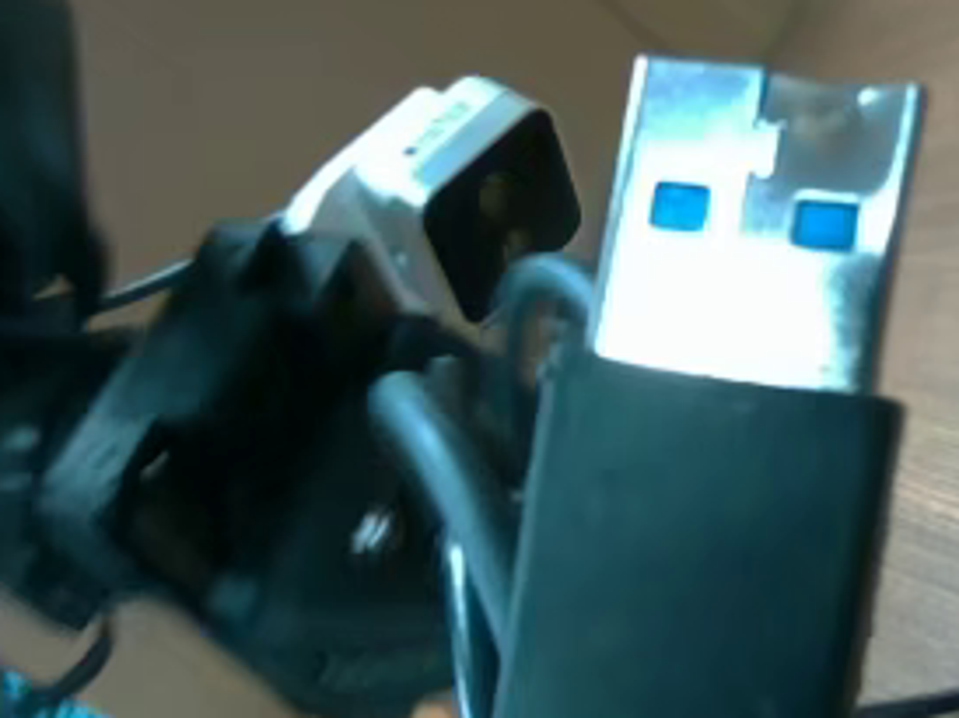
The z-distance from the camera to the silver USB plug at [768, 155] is 8.6 centimetres.
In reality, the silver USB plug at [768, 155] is 2.1 centimetres wide.
